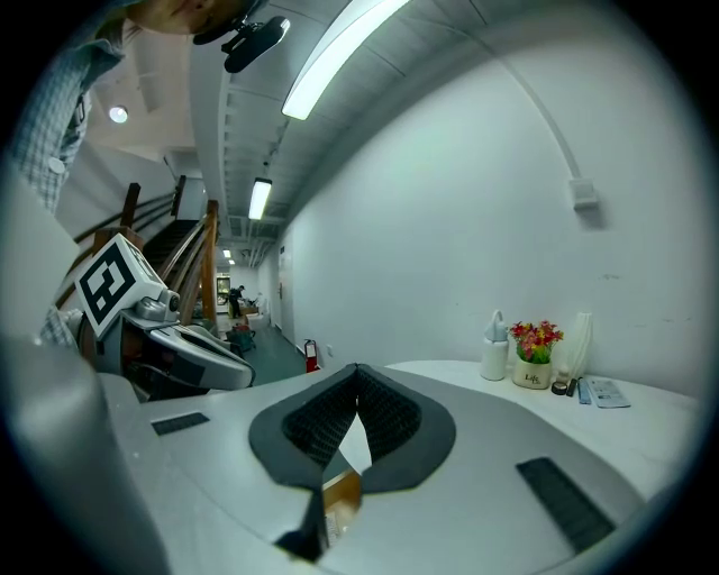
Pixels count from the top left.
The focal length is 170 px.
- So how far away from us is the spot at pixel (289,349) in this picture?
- 8.9 feet
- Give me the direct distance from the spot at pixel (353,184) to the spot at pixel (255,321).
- 14.1 feet
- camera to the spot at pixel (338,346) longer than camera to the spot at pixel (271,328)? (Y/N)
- N
